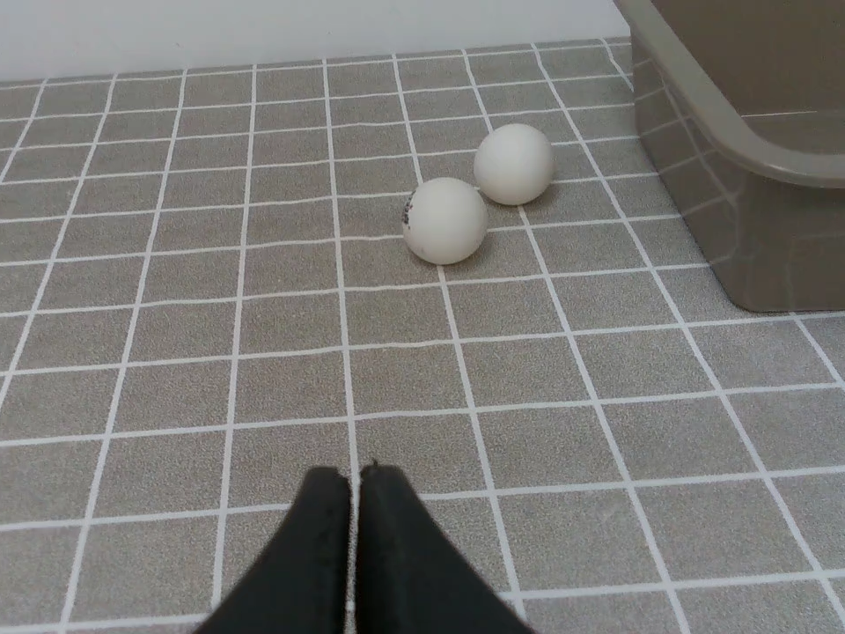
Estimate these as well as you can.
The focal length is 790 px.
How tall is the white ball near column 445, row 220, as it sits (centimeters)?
As it sits, the white ball near column 445, row 220 is 3.3cm tall.
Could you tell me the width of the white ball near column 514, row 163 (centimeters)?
Side to side, the width of the white ball near column 514, row 163 is about 3.8cm.
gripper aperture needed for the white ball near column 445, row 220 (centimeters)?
From the image, the width of the white ball near column 445, row 220 is estimated at 3.9cm.
